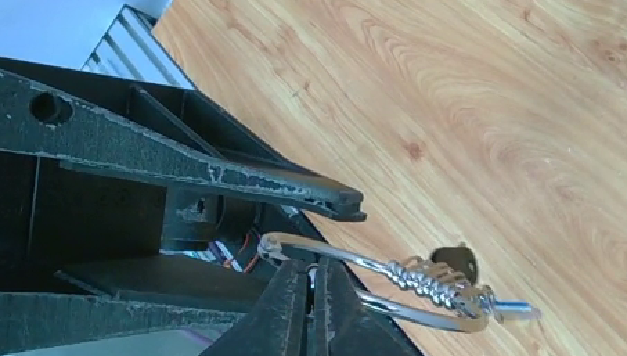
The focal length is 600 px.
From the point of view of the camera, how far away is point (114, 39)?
0.729 meters

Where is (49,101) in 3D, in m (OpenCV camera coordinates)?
(-0.064, -0.018, 0.143)

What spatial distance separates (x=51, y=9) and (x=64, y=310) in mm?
606

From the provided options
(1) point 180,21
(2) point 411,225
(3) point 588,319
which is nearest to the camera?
(3) point 588,319

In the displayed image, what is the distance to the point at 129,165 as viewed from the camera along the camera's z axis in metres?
0.148

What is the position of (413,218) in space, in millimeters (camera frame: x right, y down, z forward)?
(86, 35, 512)

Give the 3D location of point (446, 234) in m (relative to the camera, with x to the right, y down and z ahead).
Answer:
(0.111, 0.048, 0.495)

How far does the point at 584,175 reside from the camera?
0.448 meters

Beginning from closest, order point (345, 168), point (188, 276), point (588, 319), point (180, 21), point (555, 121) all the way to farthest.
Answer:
point (188, 276), point (588, 319), point (555, 121), point (345, 168), point (180, 21)

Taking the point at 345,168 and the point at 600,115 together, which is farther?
the point at 345,168

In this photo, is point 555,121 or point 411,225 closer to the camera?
point 555,121

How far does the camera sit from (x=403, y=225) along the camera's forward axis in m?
0.516

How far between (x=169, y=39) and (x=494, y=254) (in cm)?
43.5

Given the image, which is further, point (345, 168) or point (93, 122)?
point (345, 168)

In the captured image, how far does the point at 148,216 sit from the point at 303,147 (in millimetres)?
386

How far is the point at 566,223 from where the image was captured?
0.450 meters

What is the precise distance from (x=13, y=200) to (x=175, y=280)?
0.049 meters

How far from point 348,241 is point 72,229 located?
381mm

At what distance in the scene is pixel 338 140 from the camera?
1.832 feet

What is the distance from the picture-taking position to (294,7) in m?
0.602

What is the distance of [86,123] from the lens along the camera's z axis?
145mm

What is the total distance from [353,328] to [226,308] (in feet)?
0.223

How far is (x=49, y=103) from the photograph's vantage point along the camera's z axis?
0.144 metres
